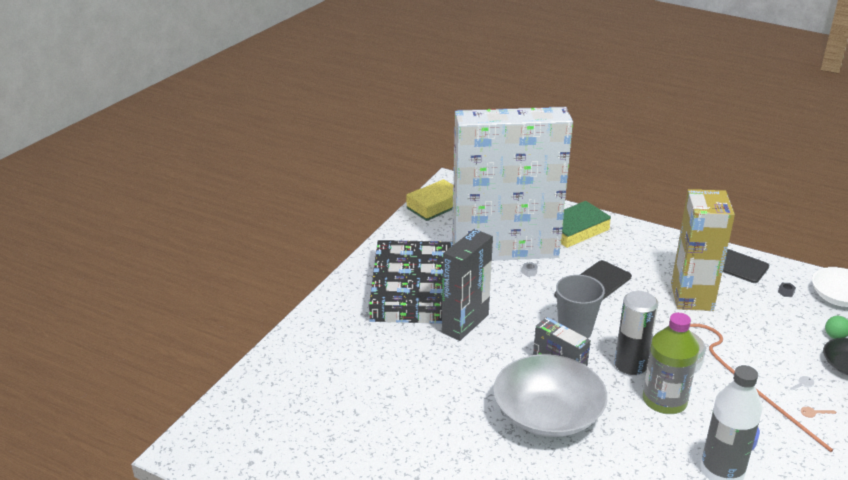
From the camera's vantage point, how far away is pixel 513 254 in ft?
5.924

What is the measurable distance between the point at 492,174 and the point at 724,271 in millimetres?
466

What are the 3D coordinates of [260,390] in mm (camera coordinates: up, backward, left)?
(-233, -1514, 253)

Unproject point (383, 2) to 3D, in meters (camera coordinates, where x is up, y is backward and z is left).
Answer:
(1.146, -4.716, 0.195)

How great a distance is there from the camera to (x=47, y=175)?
10.860 ft

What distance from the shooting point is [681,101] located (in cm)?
381.5

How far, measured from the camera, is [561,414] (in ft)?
4.815

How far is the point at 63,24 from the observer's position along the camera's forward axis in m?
3.460

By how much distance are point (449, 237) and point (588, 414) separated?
53.6 cm

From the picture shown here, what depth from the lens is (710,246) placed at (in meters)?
1.614

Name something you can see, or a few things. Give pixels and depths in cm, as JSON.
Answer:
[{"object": "bottle", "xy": [733, 427], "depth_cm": 129.8}]

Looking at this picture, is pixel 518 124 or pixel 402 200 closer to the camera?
pixel 518 124

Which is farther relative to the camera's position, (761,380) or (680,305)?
(680,305)

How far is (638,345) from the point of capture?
150.8 cm

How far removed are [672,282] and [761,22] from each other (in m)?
3.187

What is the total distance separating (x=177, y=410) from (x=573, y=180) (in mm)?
1568

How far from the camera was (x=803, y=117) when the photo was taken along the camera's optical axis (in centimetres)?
370.3

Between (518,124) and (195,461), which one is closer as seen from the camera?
(195,461)
